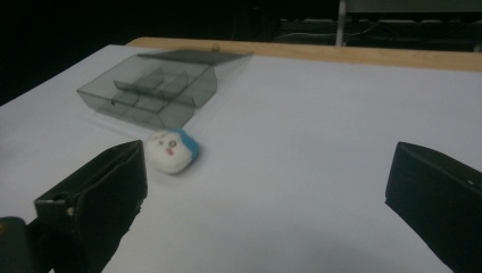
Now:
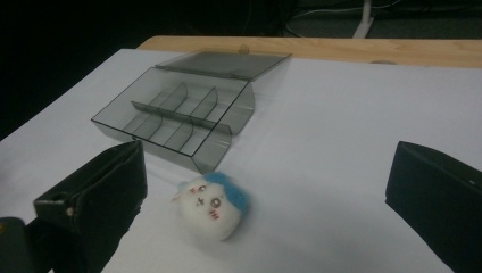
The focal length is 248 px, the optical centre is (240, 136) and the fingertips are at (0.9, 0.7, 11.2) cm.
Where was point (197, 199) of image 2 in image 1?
[159, 141]
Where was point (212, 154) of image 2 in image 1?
[177, 119]
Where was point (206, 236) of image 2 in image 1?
[163, 168]
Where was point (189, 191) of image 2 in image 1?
[153, 137]
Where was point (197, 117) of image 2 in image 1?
[167, 91]
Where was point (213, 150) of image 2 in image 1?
[178, 117]
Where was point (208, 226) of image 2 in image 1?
[165, 160]
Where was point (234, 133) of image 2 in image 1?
[197, 106]
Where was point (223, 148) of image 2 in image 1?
[187, 116]
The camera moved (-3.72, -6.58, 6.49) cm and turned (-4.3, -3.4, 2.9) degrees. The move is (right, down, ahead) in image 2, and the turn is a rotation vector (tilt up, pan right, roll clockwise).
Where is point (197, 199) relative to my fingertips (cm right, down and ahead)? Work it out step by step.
In image 1: (159, 141)
Lens distortion: small
With the camera's turn undone = (159, 141) rotated by (4.3, 3.4, -2.9) degrees = (175, 126)
Shift in y = 126 - 199 = -73 px
Pixels from centre = 126 - 136 = -10 px
Depth = (focal length × move down - pixels from centre × move ahead) / shift = (248 × (-6.58) - (-10) × 6.49) / (-73) = (-1631.84 - (-64.9)) / (-73) = -1566.94 / (-73) = 21.5 cm
Right of the camera = (x - centre x) × depth / focal length = (197 - 240) × 21.5 / 248 = -3.7 cm
Down from the camera = (y - centre y) × depth / focal length = (199 - 136) × 21.5 / 248 = 5.5 cm
Offset = (right, down, depth) - fingertips = (-3.7, 5.5, 21.5) - (0.9, 0.7, 11.2) = (-4.6, 4.8, 10.3) cm
Between the fingers? no
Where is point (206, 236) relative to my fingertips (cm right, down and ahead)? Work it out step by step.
In image 1: (163, 168)
Lens distortion: small
With the camera's turn undone = (163, 168) rotated by (4.3, 3.4, -2.9) degrees = (181, 152)
Shift in y = 152 - 236 = -84 px
Pixels from centre = 152 - 136 = 16 px
Depth = (focal length × move down - pixels from centre × move ahead) / shift = (248 × (-6.58) - 16 × 6.49) / (-84) = (-1631.84 - 103.84) / (-84) = -1735.68 / (-84) = 20.7 cm
Right of the camera = (x - centre x) × depth / focal length = (206 - 240) × 20.7 / 248 = -2.8 cm
Down from the camera = (y - centre y) × depth / focal length = (236 - 136) × 20.7 / 248 = 8.3 cm
Offset = (right, down, depth) - fingertips = (-2.8, 8.3, 20.7) - (0.9, 0.7, 11.2) = (-3.7, 7.6, 9.5) cm
Between the fingers? no
